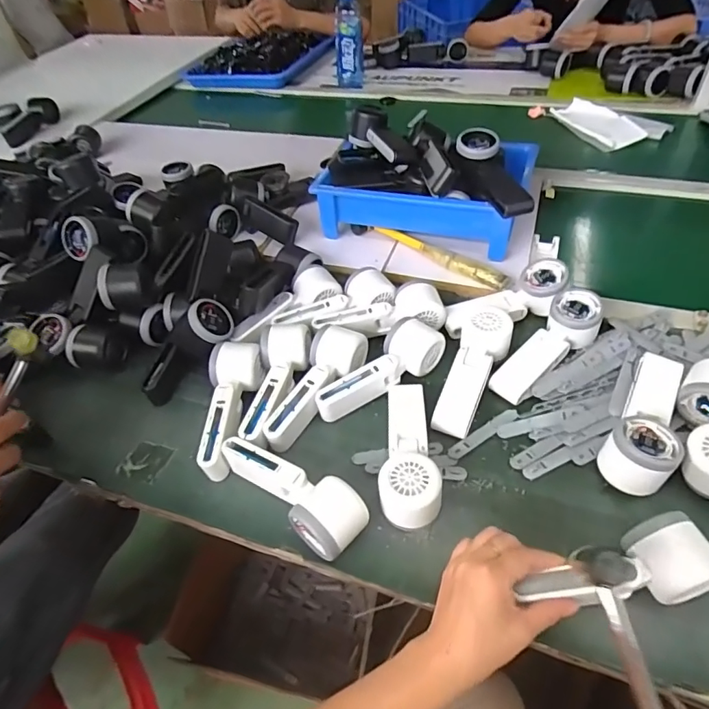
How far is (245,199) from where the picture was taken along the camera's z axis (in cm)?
78.1

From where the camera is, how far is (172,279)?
682 millimetres

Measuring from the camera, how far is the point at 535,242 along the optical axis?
29.79 inches

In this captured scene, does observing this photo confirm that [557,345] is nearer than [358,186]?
Yes

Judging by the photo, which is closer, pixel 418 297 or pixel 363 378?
pixel 363 378

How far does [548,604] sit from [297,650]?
0.83m

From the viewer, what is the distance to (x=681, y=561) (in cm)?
38.7

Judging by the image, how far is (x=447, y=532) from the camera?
18.25 inches

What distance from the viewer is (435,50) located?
4.580ft

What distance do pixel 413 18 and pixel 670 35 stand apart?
4.425 feet

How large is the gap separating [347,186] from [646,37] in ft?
3.52

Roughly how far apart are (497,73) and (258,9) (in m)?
0.73

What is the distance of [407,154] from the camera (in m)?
0.71

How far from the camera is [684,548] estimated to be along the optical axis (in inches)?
15.27

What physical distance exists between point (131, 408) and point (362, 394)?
0.971ft

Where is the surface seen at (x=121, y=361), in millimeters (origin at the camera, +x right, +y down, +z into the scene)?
(-311, 9, 649)

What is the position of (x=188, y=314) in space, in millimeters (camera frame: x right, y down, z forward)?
(-201, -48, 588)

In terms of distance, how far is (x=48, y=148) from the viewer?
1.04 meters

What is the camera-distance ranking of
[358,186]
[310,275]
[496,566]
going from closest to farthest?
[496,566] < [310,275] < [358,186]

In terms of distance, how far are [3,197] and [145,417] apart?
56.7 centimetres

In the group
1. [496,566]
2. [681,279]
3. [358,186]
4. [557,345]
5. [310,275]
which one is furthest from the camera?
[681,279]

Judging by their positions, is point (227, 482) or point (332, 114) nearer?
point (227, 482)

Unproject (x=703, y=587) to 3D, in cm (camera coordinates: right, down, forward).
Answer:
(27.5, 18.4, 38.3)
